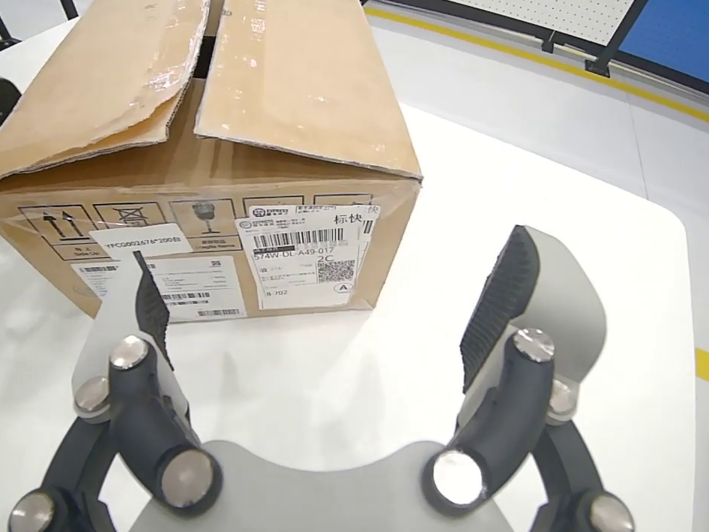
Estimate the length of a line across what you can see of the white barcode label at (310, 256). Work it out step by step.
True span ≈ 7.9 cm
Endpoints: (248, 257), (364, 256)
Span in the image = sqrt((364 - 248)^2 + (257 - 256)^2) = 116 px
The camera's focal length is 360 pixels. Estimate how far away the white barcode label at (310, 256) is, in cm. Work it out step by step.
Depth = focal length * true span / span in the image = 360 * 7.9 / 116 = 24.5 cm
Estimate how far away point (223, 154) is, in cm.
20.5
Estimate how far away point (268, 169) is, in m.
0.199
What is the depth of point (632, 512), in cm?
24.7
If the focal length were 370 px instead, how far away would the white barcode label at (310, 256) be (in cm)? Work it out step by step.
Depth = focal length * true span / span in the image = 370 * 7.9 / 116 = 25.2 cm
